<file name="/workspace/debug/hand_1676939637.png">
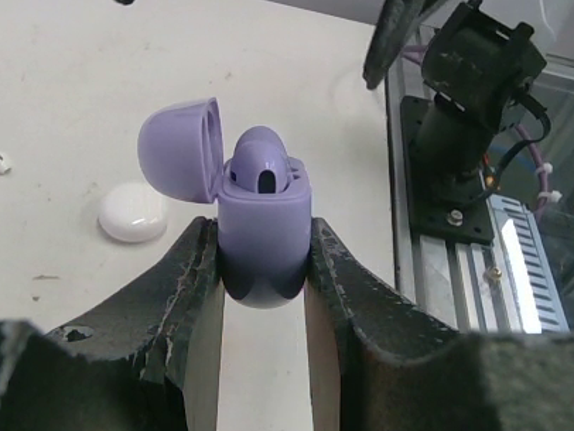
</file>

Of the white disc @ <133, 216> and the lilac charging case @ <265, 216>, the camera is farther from the white disc.
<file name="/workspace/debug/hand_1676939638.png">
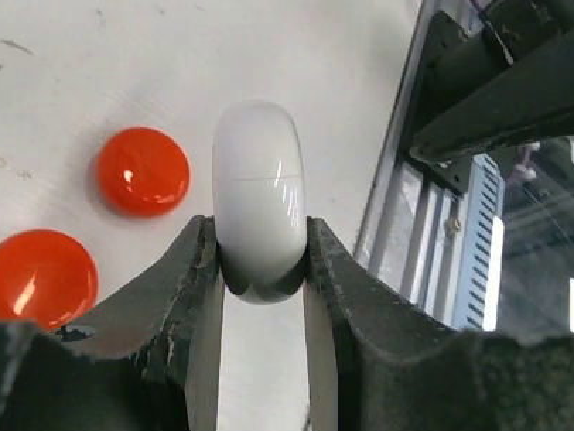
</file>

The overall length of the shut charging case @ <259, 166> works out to 4.5 cm.
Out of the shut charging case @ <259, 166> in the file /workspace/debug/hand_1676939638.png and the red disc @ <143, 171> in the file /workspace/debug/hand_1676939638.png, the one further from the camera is the red disc.
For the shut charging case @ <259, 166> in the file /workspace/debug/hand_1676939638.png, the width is 2.0 cm.
